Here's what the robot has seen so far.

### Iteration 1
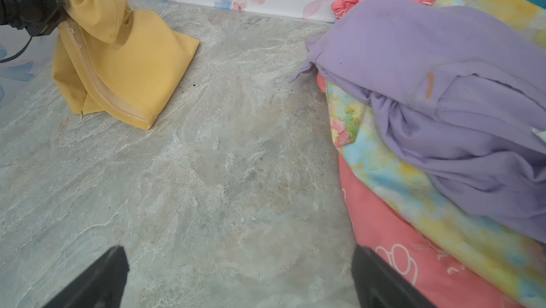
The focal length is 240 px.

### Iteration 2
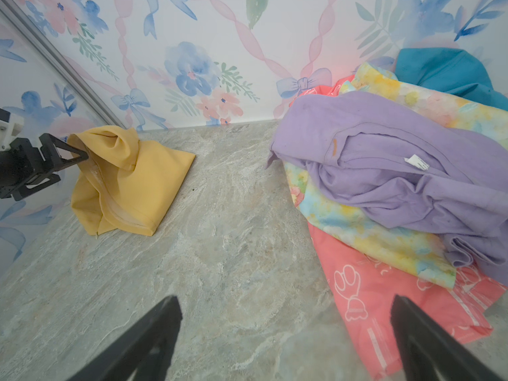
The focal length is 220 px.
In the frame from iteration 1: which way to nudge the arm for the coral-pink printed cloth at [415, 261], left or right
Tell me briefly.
Right!
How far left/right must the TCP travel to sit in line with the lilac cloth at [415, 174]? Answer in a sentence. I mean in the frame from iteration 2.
My estimate is 7.1 inches right.
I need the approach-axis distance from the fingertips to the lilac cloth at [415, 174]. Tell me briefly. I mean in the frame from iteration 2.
Close to 8.4 inches.
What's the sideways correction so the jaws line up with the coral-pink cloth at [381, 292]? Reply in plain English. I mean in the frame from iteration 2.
4.8 inches right to line up with the coral-pink cloth at [381, 292].
